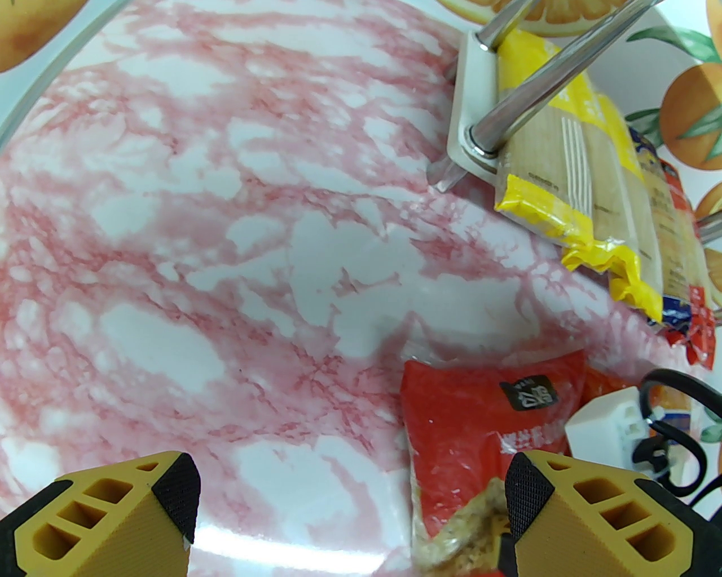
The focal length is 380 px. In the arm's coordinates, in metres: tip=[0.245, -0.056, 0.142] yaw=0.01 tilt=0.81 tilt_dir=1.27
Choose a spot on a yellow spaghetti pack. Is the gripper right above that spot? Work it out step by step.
Yellow spaghetti pack: pixel (545, 173)
Going straight down, the gripper lands at: (262, 427)
Offset right in the image ≈ 0.165 m
Offset up in the image ≈ 0.157 m
Image right, in the arm's axes = (cos(yaw), sin(yaw)) = (cos(0.01), sin(0.01)) = (1.000, 0.010)
Image up, in the arm's axes = (-sin(yaw), cos(yaw)) = (-0.010, 1.000)
Move = offset right * image right + offset up * image up = 0.165 * (1.000, 0.010) + 0.157 * (-0.010, 1.000) = (0.163, 0.159) m
Target = tip + move = (0.245, -0.056) + (0.163, 0.159) = (0.408, 0.103) m
Distance to move = sqrt(0.163^2 + 0.159^2) = 0.228 m
Lined up (within 0.02 m)? 0.228 >= 0.02, so no
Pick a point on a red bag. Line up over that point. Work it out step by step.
Red bag: pixel (467, 419)
Going straight down, the gripper lands at: (262, 427)
Offset right in the image ≈ 0.121 m
Offset up in the image ≈ 0.002 m
Image right, in the arm's axes = (cos(yaw), sin(yaw)) = (cos(0.01), sin(0.01)) = (1.000, 0.010)
Image up, in the arm's axes = (-sin(yaw), cos(yaw)) = (-0.010, 1.000)
Move = offset right * image right + offset up * image up = 0.121 * (1.000, 0.010) + 0.002 * (-0.010, 1.000) = (0.121, 0.003) m
Target = tip + move = (0.245, -0.056) + (0.121, 0.003) = (0.366, -0.053) m
Distance to move = sqrt(0.121^2 + 0.003^2) = 0.121 m
Lined up already (within 0.02 m)? 0.121 >= 0.02, so no
